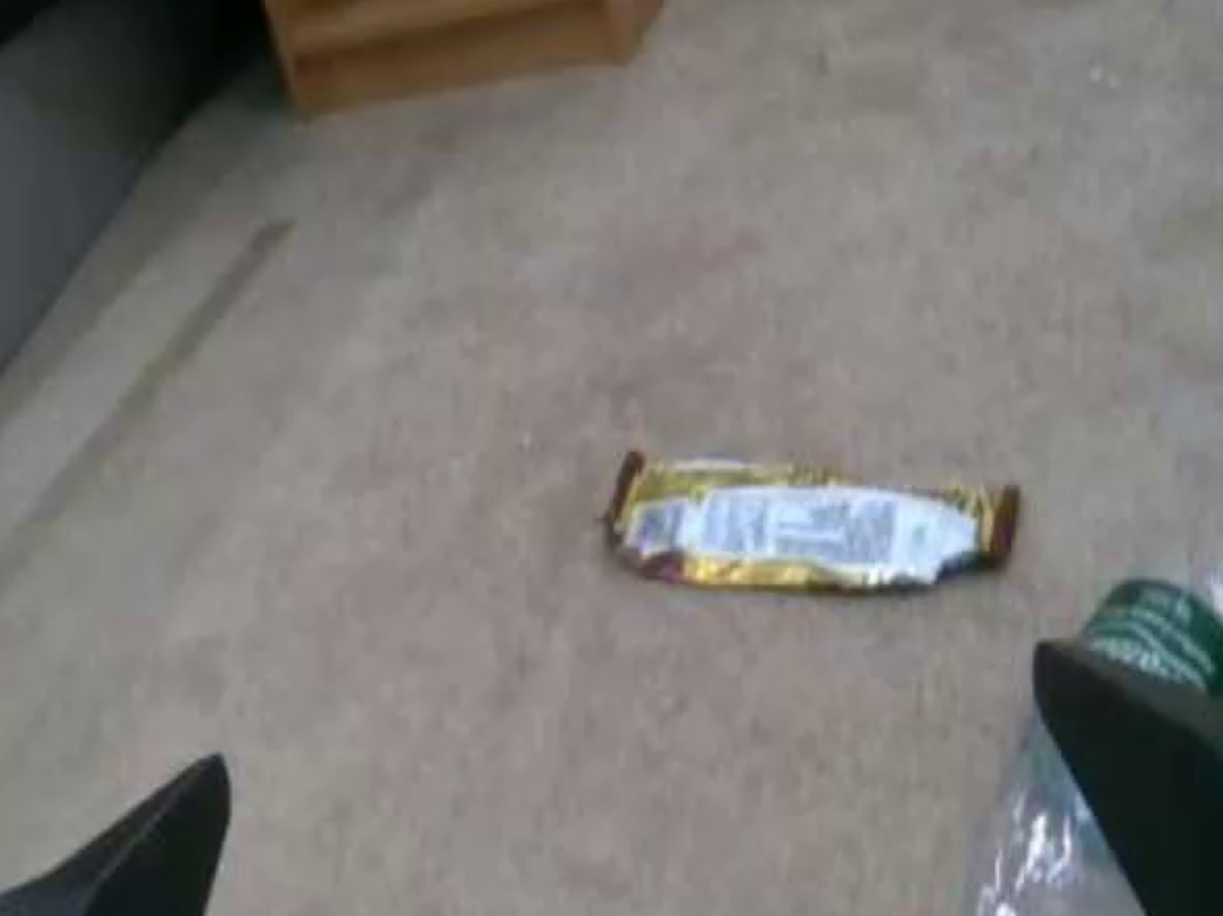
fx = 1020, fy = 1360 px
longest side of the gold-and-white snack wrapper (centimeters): 19.8
